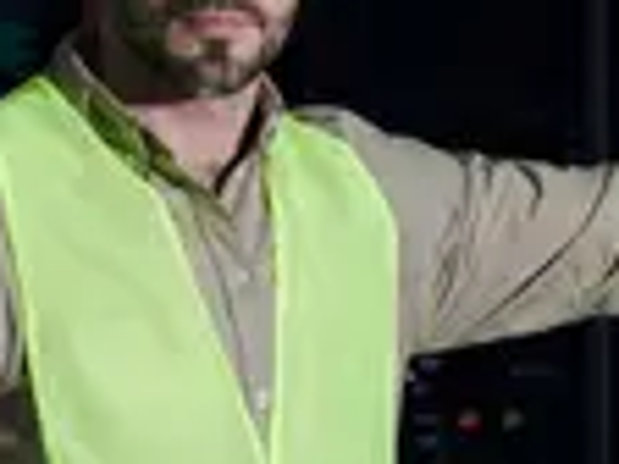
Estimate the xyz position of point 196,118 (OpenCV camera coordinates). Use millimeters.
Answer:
(-71, -71, 3045)

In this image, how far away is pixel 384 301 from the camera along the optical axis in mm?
3142

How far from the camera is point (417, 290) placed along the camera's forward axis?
10.6 ft

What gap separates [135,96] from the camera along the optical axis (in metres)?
3.02

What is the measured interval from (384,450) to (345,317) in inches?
3.9

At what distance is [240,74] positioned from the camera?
9.63 ft

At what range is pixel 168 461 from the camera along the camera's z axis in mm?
2984

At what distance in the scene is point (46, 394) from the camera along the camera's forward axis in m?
2.96

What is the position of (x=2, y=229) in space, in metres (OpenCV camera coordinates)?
(-0.19, 0.00, 2.95)

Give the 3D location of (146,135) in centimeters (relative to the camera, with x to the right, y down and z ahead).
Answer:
(-10, -6, 302)

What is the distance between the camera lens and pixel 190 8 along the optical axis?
2898 millimetres

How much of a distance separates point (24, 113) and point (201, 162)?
0.13 meters

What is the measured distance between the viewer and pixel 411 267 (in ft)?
10.5

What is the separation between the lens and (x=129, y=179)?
9.90 feet

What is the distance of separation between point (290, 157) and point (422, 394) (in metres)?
4.07
